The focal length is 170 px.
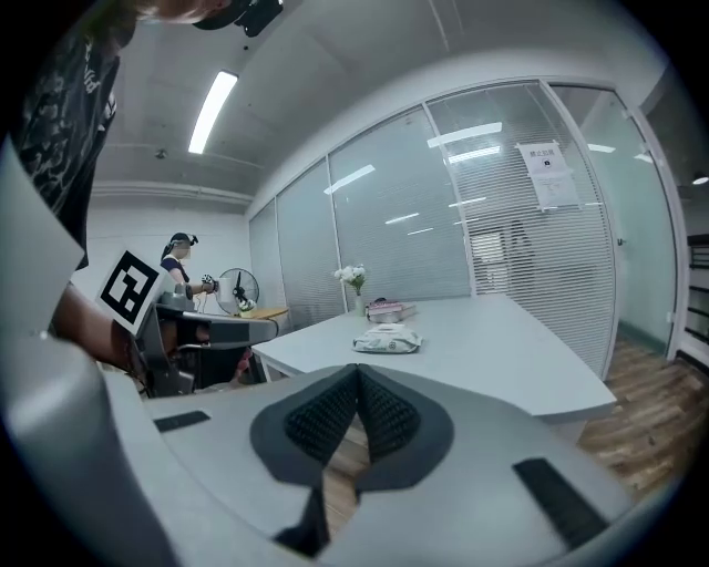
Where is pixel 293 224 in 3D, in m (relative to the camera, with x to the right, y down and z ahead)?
(-0.847, -0.797, 2.066)

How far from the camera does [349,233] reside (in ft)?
5.046

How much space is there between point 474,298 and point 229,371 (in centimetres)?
119.5

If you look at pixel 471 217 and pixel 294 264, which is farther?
pixel 294 264

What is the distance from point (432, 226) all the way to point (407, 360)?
102.6 centimetres

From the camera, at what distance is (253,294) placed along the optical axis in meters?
2.717

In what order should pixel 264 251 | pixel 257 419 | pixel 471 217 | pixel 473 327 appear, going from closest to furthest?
pixel 257 419 < pixel 473 327 < pixel 471 217 < pixel 264 251

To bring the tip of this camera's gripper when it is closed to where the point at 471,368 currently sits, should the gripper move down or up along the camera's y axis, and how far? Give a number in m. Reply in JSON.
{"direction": "down", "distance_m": 0.126}

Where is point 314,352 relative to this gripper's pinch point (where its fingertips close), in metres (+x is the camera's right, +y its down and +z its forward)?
(-0.136, 0.175, 0.419)

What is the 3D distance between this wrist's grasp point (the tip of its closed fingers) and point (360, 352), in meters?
0.405

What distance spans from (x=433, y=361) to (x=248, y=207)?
397.6 cm

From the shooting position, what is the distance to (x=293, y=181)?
1.993 meters

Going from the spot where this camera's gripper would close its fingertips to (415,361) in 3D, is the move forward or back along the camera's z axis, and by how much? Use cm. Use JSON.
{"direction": "forward", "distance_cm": 27.4}

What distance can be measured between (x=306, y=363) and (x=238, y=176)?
4.151m

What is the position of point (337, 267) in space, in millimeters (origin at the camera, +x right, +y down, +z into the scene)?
(-199, -172, 1671)

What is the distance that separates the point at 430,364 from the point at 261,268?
302.4cm

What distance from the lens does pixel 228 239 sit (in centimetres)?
274.9

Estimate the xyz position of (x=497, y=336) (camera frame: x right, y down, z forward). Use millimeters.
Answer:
(414, 152, 395)

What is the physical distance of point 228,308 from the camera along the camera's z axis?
240.9 centimetres

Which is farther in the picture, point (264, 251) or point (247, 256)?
point (247, 256)

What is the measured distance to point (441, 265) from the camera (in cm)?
110.0

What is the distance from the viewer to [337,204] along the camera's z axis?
5.242 feet

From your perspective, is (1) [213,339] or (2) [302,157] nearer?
(1) [213,339]

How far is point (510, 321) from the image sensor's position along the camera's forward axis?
465mm

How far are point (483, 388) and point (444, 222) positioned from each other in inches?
43.46

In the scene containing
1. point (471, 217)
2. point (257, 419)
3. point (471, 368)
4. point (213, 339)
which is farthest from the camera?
point (471, 217)

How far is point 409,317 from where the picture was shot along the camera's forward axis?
2.650 ft
